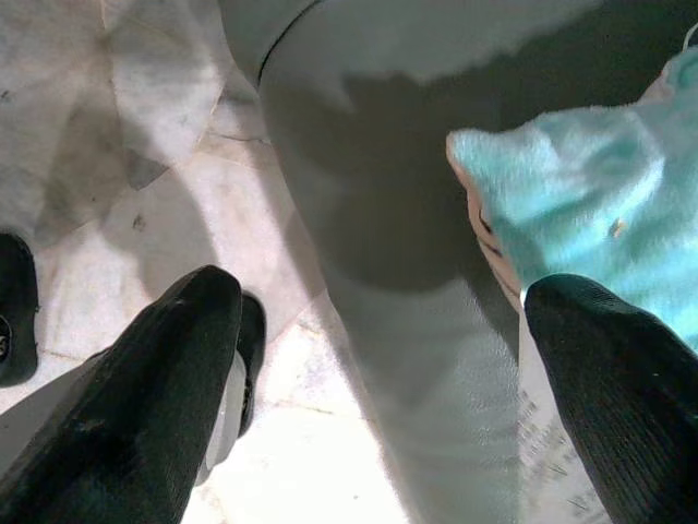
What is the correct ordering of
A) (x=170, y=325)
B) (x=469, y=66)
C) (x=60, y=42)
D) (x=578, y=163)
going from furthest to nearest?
(x=60, y=42)
(x=469, y=66)
(x=578, y=163)
(x=170, y=325)

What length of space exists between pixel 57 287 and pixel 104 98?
0.270 m

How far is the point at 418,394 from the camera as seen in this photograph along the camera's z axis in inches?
9.68

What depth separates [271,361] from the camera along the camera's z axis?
2.145ft

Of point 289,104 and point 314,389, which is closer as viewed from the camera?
point 289,104

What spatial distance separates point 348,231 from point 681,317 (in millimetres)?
150

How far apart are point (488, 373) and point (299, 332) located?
45.5 cm

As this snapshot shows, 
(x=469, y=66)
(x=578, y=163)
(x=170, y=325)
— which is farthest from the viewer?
(x=469, y=66)

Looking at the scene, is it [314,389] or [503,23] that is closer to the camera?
[503,23]

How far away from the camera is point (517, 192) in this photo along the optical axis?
0.459 feet

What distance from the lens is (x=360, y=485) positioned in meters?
0.669

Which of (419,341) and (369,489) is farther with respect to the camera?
(369,489)

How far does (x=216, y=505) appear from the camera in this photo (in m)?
0.651

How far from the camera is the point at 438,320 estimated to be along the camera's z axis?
229 mm

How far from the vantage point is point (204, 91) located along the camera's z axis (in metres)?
0.629

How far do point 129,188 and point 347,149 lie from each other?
19.95 inches

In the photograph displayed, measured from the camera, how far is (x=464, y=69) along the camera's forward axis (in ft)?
0.688

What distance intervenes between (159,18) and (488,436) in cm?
66.9

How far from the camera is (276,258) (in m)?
0.645

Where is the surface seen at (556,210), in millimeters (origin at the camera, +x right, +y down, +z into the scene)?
(62, -14, 136)

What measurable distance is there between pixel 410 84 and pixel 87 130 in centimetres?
57.4

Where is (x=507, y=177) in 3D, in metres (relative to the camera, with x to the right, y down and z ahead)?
(0.049, -0.025, 0.142)

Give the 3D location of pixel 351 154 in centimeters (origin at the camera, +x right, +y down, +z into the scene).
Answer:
(0.0, -5.1, 22.4)
